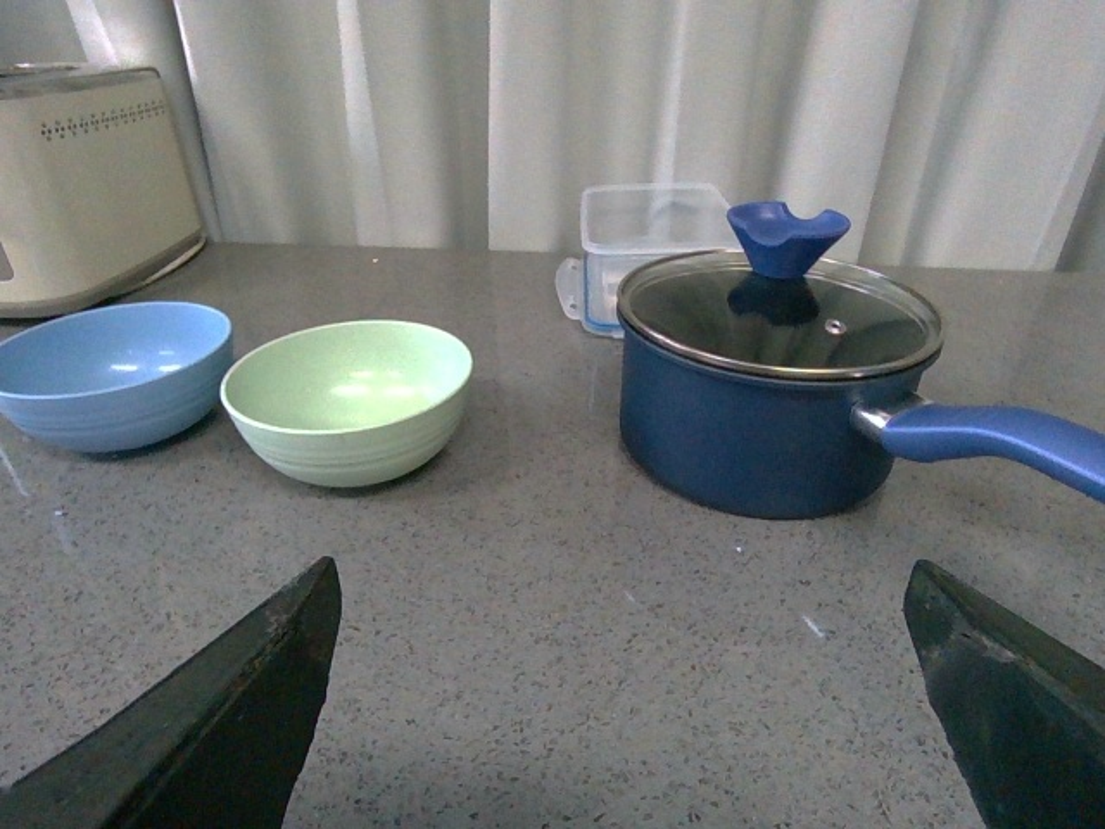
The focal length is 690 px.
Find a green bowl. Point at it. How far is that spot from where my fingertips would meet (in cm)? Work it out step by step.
Where the fingertips would meet: at (607, 577), depth ≈ 10.0 cm
Green bowl: at (342, 405), depth ≈ 43.0 cm
Ahead = object depth - fingertip depth = 43.0 - 10.0 = 33.0 cm
Right of the fingertips ≈ -14.0 cm
Down from the fingertips ≈ -3.4 cm
Total distance = √(ahead² + right² + down²) = √(33.0² + (-14.0)² + (-3.4)²) = 36.0 cm
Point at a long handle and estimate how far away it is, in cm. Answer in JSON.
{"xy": [1064, 449], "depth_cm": 23.9}
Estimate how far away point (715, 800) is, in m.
0.226
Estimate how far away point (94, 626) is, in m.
0.294
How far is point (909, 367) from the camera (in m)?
0.307
